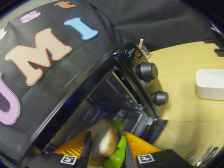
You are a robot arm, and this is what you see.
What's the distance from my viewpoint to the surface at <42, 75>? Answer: The depth is 396mm.
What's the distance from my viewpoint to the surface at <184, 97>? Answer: The depth is 195mm.
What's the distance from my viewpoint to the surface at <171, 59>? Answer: The depth is 382mm.
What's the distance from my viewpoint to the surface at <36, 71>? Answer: The depth is 375mm.
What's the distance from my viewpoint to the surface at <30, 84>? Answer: The depth is 352mm.
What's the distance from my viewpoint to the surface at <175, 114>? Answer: The depth is 177mm.
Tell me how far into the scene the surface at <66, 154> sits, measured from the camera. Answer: Approximately 58mm.
